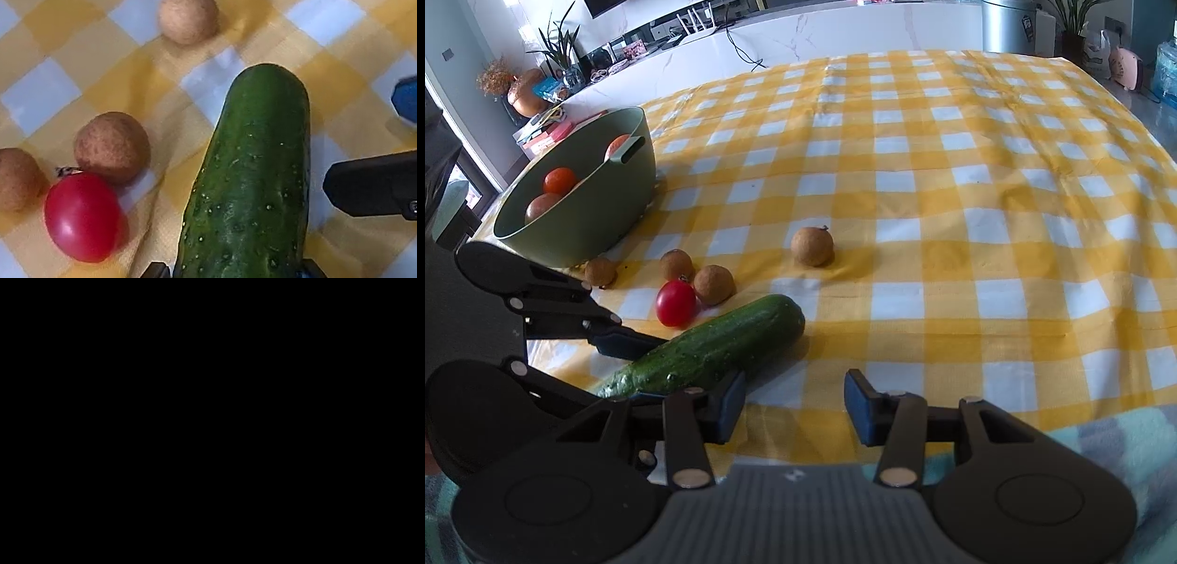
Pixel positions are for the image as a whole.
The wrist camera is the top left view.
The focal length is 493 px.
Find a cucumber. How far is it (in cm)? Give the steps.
Location: (244, 227)
Edge pixels: (181, 229), (303, 248)
Span in the image = √((303 − 181)² + (248 − 229)²) = 123 px
Physical span ≈ 3.6 cm
Distance from the camera = focal length × physical span ÷ span in the image = 493 × 3.6 ÷ 123 = 14.4 cm
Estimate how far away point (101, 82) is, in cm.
20.3
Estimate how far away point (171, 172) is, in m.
0.185
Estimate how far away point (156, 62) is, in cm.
20.7
